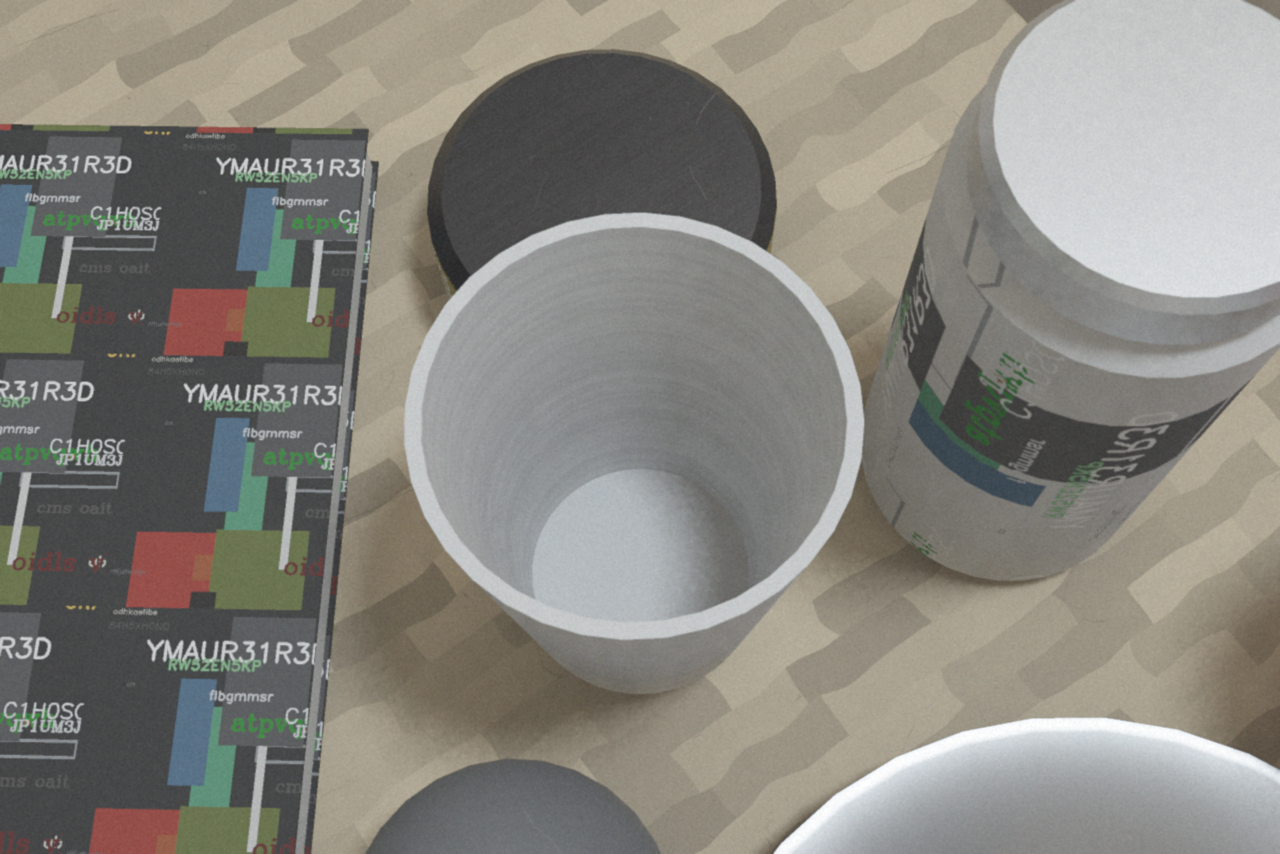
Could you figure out which of the surface at (229, 335) and the jar at (1082, 283) is farther away?
[1] the jar at (1082, 283) [2] the surface at (229, 335)
[2] the surface at (229, 335)

Give me the depth of the cup at (634, 440).
[1] 80.0 centimeters [2] 175.1 centimeters [3] 36.5 centimeters [4] 383.3 centimeters
[3] 36.5 centimeters

How far from the camera would you say the surface at (556, 193) is?
[1] 153.3 centimeters [2] 75.5 centimeters [3] 311.3 centimeters [4] 37.2 centimeters
[4] 37.2 centimeters

Please report the distance between the lens and the surface at (967, 164).
[1] 25.9 centimeters [2] 4.1 centimeters [3] 14.1 centimeters [4] 7.6 centimeters
[1] 25.9 centimeters

Roughly how far is the cup at (634, 440) from the surface at (556, 193) in the actual scene?
[1] 2.9 centimeters [2] 1.4 centimeters [3] 6.2 centimeters [4] 13.4 centimeters
[3] 6.2 centimeters

How far into the scene is the surface at (1151, 514), counting from the camera?
[1] 78.9 centimeters [2] 37.7 centimeters [3] 165.1 centimeters
[2] 37.7 centimeters

